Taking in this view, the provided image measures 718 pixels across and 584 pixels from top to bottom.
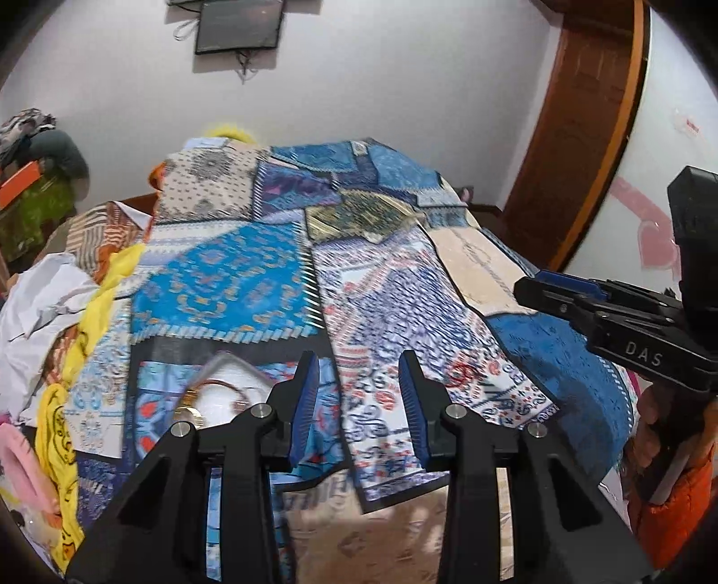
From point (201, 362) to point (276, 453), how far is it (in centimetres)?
20.3

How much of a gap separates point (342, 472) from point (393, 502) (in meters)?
0.040

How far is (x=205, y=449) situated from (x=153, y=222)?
59.8 centimetres

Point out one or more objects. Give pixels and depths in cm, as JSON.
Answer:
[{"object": "blue patchwork bedspread", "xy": [250, 288], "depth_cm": 29.9}, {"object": "white dish", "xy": [226, 395], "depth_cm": 18.9}]

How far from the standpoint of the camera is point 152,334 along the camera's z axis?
218mm

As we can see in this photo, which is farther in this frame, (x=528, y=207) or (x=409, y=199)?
(x=528, y=207)

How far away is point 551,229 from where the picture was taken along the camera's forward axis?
5.079 feet

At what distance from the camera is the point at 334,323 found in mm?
291

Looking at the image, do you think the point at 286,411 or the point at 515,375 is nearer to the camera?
the point at 286,411

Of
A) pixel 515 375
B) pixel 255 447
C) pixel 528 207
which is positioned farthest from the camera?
pixel 528 207

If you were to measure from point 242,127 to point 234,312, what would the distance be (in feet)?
4.299

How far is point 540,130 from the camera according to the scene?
1516 millimetres

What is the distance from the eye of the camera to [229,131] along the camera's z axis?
1.128 metres

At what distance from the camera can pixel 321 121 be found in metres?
1.279

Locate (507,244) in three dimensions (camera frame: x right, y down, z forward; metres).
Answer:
(1.138, -0.351, 1.899)

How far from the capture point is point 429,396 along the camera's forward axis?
87mm

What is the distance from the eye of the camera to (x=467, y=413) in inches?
3.00

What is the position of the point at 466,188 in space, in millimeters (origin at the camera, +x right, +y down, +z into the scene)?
(700, -660, 1631)
